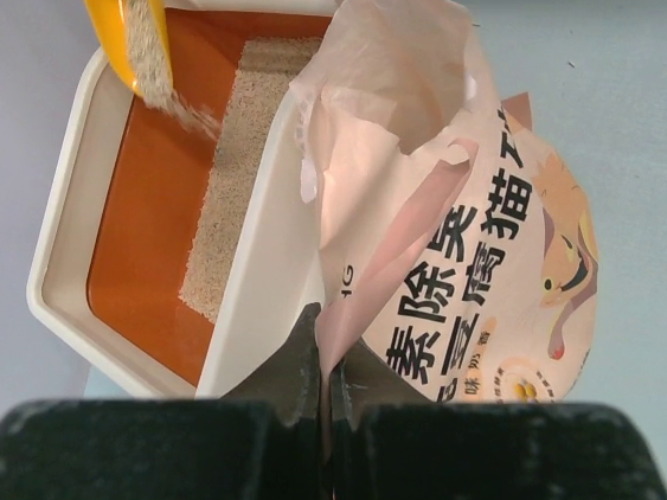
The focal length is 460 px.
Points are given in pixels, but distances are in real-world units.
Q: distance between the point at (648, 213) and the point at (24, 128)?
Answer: 59.3 cm
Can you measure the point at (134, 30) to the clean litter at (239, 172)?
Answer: 17.9 cm
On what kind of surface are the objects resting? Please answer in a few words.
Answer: A plain, light grey-blue surface.
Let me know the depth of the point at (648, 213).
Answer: 31.5 cm
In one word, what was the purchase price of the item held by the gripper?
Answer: Unknown.
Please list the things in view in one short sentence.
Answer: The photo shows a pink bag with Chinese text, a white and orange tray containing pale granules, a yellow scoop, and a dark gripper.
